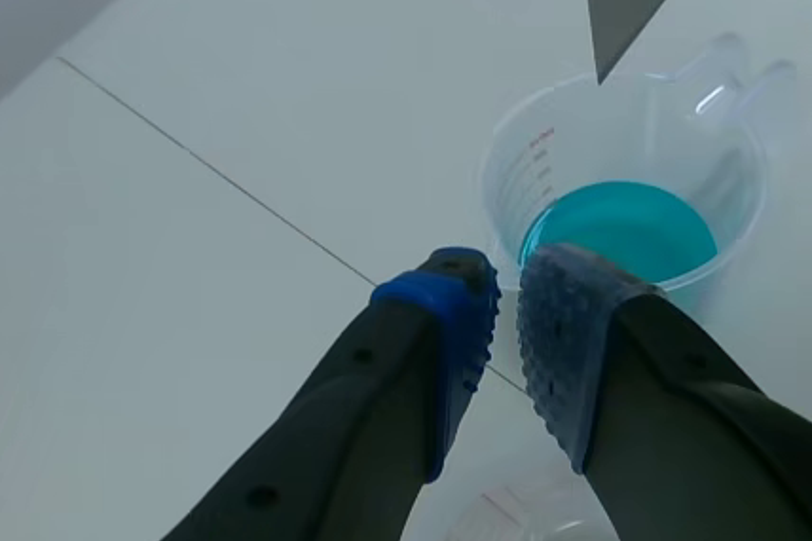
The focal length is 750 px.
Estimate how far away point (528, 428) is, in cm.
30.0
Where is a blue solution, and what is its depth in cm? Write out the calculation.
Pixel: (636, 224)
Edges: (537, 218), (714, 241)
Size in pixels = sqrt((714 - 537)**2 + (241 - 218)**2) = 178 px
Real size ~ 7.1 cm
Depth = focal length * real size / size in pixels = 750 * 7.1 / 178 = 29.9 cm
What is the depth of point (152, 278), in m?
0.381
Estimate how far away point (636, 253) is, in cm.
30.3
